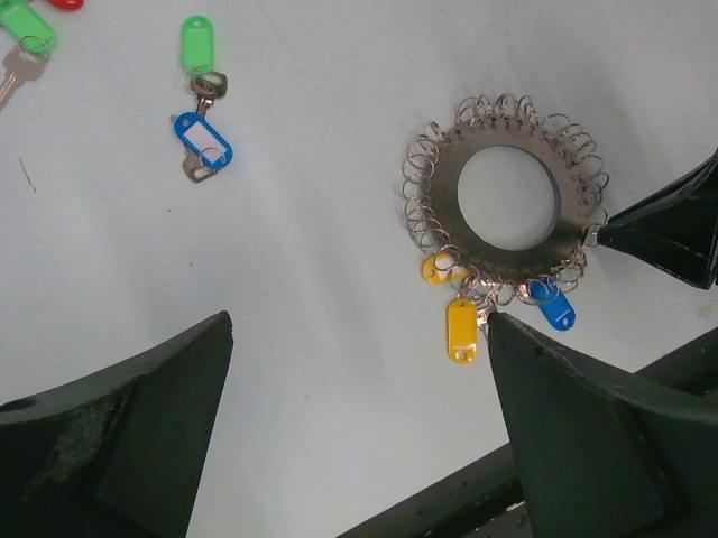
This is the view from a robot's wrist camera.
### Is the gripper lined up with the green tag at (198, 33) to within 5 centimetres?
nope

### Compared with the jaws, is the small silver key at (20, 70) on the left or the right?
Left, that's it.

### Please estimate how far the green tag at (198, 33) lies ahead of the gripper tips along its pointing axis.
Approx. 25.8 centimetres.

